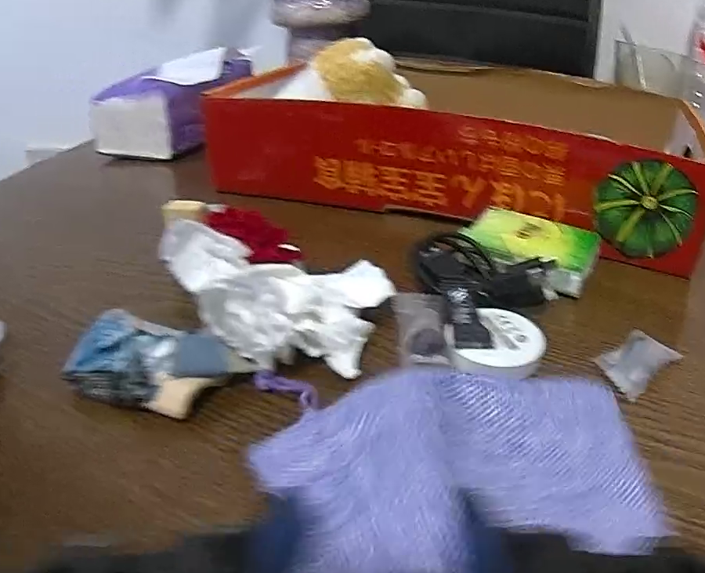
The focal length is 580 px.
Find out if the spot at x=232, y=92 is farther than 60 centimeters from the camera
no
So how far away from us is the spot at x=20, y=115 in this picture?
Around 124.5 centimeters.
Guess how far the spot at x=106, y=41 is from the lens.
Its depth is about 100.8 centimeters.
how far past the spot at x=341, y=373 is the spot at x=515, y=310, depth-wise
The spot at x=515, y=310 is 4.5 centimeters farther back.
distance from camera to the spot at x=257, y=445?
Looks like 19.0 centimeters.
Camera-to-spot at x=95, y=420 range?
I'd say 20.6 centimeters.
